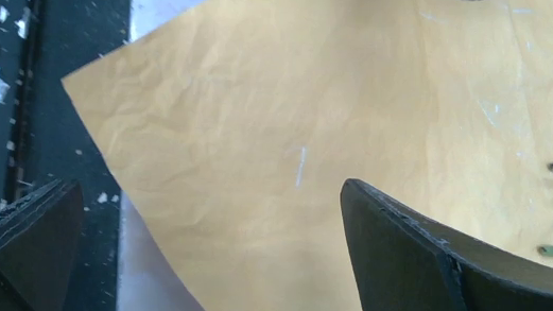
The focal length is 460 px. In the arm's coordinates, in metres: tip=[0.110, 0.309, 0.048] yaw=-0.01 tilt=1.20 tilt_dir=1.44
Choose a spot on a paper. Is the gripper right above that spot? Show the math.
Paper: pixel (449, 128)
Where the gripper would land: (191, 203)
Gap right in the picture ≈ 0.134 m
Gap up in the picture ≈ 0.044 m
Picture right, in the arm's axes = (cos(yaw), sin(yaw)) = (cos(-0.01), sin(-0.01)) = (1.000, -0.010)
Picture up, in the arm's axes = (-sin(yaw), cos(yaw)) = (0.010, 1.000)
Move = gap right × picture right + gap up × picture up = 0.134 × (1.000, -0.010) + 0.044 × (0.010, 1.000) = (0.134, 0.043) m
New position = tip + move = (0.110, 0.309) + (0.134, 0.043) = (0.244, 0.352) m
Length of the move = √(0.134² + 0.043²) = 0.141 m
Lined up (within 0.02 m)? 0.141 ≥ 0.02, so no
